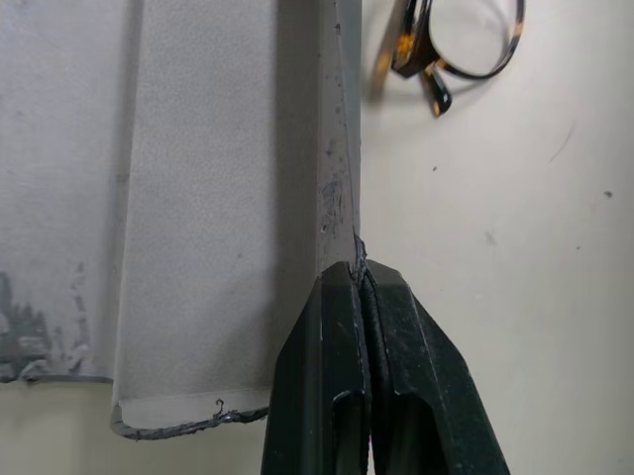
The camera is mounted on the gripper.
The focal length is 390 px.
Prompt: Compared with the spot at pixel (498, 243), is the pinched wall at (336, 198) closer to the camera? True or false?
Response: True.

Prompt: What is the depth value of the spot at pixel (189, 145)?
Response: About 0.118 m.

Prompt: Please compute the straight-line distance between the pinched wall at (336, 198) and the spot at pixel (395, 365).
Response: About 0.055 m.

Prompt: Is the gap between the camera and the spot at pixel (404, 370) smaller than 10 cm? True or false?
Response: True.

